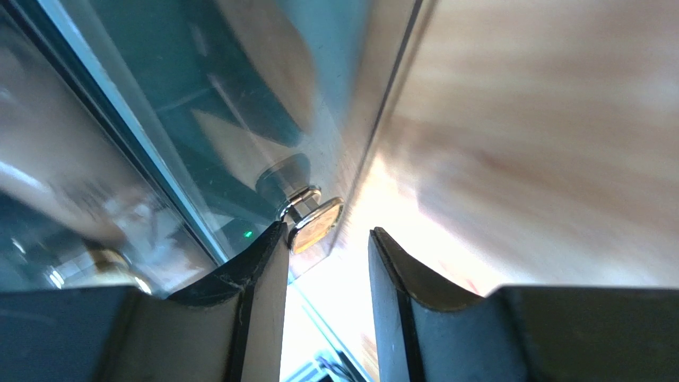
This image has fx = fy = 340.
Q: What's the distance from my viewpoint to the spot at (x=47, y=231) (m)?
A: Around 0.102m
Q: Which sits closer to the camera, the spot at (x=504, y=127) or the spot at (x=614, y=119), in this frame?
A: The spot at (x=614, y=119)
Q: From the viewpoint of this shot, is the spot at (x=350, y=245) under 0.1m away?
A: No
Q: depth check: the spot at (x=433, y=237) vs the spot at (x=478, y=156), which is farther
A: The spot at (x=433, y=237)
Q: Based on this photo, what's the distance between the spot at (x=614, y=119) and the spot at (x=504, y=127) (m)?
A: Around 0.025m
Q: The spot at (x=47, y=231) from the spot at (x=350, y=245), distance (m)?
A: Around 0.188m
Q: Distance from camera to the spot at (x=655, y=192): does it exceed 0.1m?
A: No
